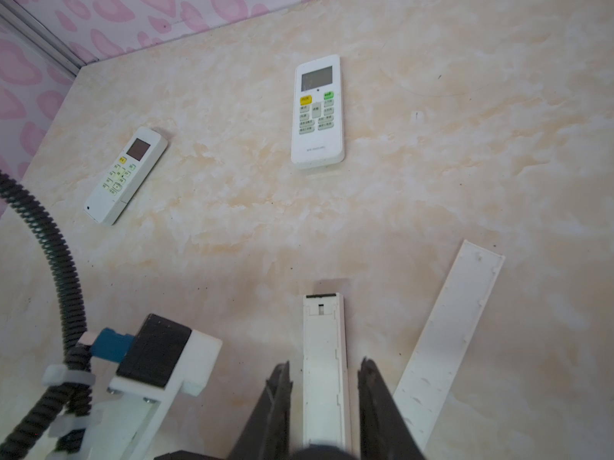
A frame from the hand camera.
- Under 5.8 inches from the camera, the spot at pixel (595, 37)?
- no
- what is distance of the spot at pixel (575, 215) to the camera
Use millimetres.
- roughly 177 millimetres
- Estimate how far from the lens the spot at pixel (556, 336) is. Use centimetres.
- roughly 15.9 centimetres
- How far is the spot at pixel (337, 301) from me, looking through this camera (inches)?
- roughly 7.7 inches
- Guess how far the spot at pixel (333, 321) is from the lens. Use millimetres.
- roughly 190 millimetres
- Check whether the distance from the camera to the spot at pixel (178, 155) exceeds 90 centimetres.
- no
